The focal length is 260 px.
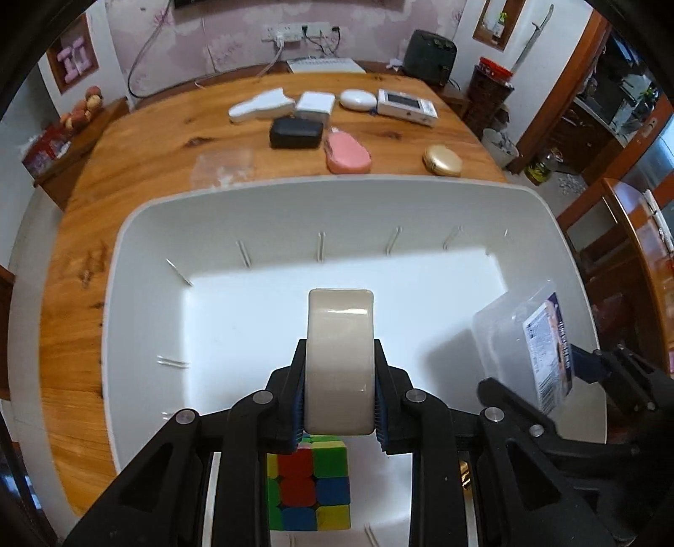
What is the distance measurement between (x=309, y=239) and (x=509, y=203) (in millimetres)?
165

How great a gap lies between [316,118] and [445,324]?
266 millimetres

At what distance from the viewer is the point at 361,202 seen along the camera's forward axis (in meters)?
0.155

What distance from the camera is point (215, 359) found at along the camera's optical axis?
0.548 ft

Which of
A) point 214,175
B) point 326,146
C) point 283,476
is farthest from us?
point 326,146

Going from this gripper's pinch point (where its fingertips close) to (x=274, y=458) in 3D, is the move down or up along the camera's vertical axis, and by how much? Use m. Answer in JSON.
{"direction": "down", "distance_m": 0.053}

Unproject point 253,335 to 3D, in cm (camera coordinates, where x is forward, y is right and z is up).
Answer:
(17.8, -6.1, -3.9)

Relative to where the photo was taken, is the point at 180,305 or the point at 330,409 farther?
the point at 180,305

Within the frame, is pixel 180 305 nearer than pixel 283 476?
No

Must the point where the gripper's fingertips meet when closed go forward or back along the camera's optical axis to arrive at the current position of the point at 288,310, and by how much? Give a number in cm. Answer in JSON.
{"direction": "forward", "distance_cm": 5.8}

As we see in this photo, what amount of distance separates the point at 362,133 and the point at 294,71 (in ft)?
2.919

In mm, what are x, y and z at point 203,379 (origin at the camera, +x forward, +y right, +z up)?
(160, -97, -71)

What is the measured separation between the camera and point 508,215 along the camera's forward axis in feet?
0.611

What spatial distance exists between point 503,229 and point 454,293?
0.079 meters

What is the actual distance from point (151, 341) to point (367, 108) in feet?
1.188

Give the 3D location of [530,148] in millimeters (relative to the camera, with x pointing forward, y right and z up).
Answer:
(1101, 1178, 816)

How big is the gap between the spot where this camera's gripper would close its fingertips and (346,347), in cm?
5.0

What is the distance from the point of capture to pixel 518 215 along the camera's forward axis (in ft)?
0.595

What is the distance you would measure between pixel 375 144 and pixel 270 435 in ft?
1.002

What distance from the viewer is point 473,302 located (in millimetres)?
208

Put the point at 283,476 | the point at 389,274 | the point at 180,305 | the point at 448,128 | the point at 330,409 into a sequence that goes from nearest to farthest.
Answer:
the point at 330,409 < the point at 283,476 < the point at 180,305 < the point at 389,274 < the point at 448,128

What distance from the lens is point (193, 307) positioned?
7.05 inches

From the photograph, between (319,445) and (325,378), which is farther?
(319,445)

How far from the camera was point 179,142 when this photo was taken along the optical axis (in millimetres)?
254

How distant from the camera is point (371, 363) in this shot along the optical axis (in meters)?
0.082

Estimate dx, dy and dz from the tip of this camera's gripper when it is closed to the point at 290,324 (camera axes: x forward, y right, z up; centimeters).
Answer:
(5.4, -3.4, 0.4)

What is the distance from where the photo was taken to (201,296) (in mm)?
183
